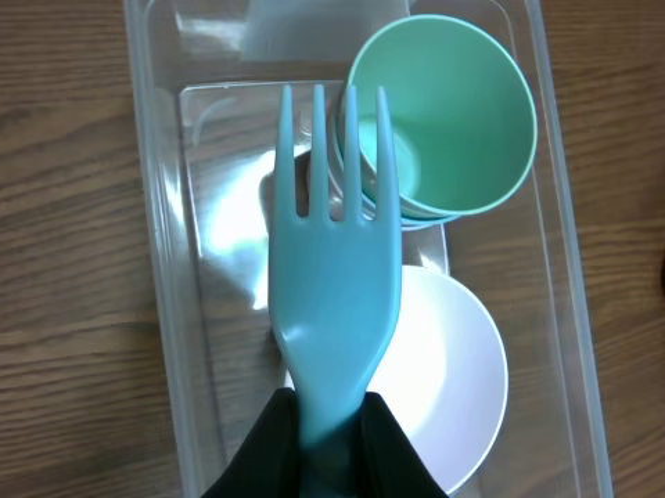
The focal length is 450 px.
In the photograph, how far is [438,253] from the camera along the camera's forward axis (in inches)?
11.82

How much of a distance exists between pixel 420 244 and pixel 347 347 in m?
0.216

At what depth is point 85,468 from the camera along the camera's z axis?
239 mm

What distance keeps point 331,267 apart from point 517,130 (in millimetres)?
137

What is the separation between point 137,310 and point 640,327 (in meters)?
0.358

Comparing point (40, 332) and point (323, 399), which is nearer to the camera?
point (323, 399)

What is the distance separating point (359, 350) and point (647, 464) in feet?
1.207

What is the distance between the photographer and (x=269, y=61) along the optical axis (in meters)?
0.278

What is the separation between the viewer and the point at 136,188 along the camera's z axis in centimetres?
25.4

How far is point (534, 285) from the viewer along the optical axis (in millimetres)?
319

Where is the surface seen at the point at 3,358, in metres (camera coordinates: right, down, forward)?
(-0.171, 0.057, 0.232)

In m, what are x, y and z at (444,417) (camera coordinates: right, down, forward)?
(0.062, 0.094, 0.251)

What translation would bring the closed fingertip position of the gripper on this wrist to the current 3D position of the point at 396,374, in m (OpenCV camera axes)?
(0.037, 0.037, 0.161)

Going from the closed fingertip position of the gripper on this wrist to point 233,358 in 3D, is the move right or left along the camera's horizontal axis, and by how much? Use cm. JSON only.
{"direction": "left", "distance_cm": 5.7}

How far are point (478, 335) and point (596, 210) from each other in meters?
0.169

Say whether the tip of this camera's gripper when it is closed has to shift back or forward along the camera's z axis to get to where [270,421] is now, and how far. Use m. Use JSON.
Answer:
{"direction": "back", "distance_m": 0.018}

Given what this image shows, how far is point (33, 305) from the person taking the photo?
0.779 ft

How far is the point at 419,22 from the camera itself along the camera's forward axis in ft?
0.563

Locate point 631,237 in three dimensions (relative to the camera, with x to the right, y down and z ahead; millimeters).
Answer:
(231, -9, 344)

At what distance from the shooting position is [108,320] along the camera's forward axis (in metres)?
0.246

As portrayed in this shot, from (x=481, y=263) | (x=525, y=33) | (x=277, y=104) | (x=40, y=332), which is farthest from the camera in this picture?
(x=525, y=33)

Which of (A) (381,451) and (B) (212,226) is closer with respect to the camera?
(A) (381,451)

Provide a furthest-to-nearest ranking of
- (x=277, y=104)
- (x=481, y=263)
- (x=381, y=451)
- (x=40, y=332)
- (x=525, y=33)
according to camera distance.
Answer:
1. (x=525, y=33)
2. (x=481, y=263)
3. (x=277, y=104)
4. (x=40, y=332)
5. (x=381, y=451)

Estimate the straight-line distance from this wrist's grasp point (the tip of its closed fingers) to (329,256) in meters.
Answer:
0.032

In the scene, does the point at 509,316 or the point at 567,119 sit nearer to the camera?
the point at 509,316

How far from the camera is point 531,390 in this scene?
1.026 ft

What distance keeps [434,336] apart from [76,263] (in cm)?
20.1
